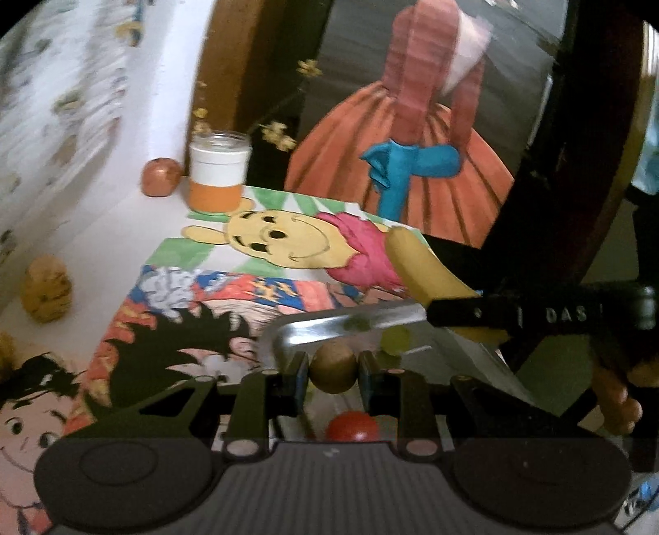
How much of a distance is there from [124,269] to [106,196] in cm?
16.5

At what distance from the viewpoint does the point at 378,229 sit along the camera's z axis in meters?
0.479

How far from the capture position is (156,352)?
19.4cm

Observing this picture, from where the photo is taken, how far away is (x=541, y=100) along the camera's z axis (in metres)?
0.576

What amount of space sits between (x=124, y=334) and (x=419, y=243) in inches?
9.48

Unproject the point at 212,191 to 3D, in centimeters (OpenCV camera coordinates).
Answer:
(-15.8, -12.4, 37.0)

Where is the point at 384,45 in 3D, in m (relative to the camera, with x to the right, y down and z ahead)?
(0.114, -0.529, 0.514)

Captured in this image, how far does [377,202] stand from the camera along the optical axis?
2.433 ft

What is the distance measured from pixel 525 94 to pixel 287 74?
2.010 ft

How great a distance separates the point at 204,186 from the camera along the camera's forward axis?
0.363 metres

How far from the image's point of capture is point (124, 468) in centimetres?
4.4

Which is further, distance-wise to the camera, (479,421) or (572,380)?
(572,380)

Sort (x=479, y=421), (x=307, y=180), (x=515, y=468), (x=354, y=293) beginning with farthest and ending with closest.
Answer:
(x=307, y=180), (x=354, y=293), (x=479, y=421), (x=515, y=468)

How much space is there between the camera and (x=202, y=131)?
34.9cm

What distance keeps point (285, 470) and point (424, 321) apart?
0.263 meters

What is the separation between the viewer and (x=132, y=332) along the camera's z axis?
19.9 cm

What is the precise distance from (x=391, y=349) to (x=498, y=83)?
74.0 centimetres

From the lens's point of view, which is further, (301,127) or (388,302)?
(301,127)

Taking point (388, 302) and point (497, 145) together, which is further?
point (497, 145)

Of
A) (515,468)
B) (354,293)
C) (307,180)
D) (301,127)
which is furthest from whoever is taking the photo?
(307,180)

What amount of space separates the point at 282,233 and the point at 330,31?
48.9 centimetres

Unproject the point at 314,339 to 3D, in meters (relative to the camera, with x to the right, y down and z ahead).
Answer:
(-0.015, 0.044, 0.249)

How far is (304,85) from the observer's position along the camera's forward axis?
0.563 metres
